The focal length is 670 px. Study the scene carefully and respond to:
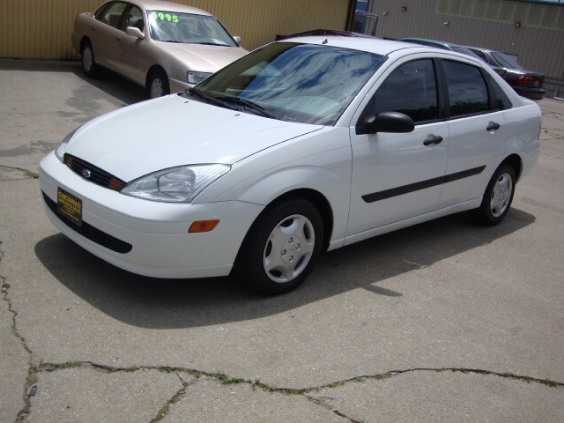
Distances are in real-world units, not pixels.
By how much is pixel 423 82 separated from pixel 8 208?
3425 mm

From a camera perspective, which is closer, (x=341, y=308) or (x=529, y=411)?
(x=529, y=411)

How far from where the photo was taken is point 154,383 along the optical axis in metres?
3.32

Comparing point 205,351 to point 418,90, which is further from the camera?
point 418,90

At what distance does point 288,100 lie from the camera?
482 cm

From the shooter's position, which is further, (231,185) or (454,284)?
(454,284)

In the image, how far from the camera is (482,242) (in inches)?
240

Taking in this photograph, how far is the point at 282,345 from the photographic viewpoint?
3.84m

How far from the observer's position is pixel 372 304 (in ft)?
14.9

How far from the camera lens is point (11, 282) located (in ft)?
13.6

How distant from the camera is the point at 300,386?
347 centimetres

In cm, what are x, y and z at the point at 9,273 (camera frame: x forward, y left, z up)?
(426, 172, -39)

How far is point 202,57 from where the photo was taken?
366 inches

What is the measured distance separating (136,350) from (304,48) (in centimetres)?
288

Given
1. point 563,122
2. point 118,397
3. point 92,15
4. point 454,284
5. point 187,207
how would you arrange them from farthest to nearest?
point 563,122 → point 92,15 → point 454,284 → point 187,207 → point 118,397

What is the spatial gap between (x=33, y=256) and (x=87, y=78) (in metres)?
7.32

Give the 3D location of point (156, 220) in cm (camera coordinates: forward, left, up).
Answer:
(377, 70, -5)

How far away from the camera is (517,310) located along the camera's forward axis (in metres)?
4.76

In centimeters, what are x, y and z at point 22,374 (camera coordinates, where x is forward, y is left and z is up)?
(325, 125, -79)

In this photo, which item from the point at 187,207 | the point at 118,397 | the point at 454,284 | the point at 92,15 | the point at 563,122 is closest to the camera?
the point at 118,397

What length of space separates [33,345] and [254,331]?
47.9 inches

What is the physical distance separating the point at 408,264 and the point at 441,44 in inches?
553

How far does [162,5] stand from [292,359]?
8082 millimetres
